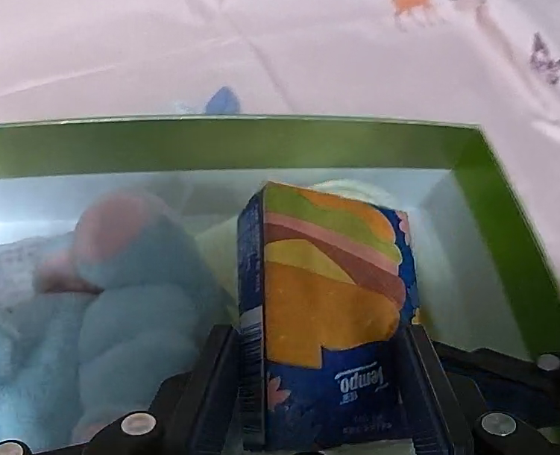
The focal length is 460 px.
Query: Which of pixel <540, 322> and pixel <139, 427> is the camera farther from?
Result: Pixel <540, 322>.
Query: How far is pixel <488, 442> to pixel <129, 377>?
Result: Approximately 74 mm.
Query: Give me the depth of pixel <488, 442>.
Result: Approximately 67 mm.
Query: how far is it pixel <52, 33> to pixel <139, 427>
Result: Approximately 312 mm.
Query: i need the depth for pixel <27, 401>
Result: Approximately 93 mm.
Query: What's the distance from my viewpoint to pixel <129, 377>?
Result: Approximately 94 mm.
Query: Tell me how far into the scene pixel <484, 215> sits, measured from the camera.
Result: Approximately 213 mm.
Query: Say the depth of pixel <52, 33>.
Result: Approximately 289 mm.
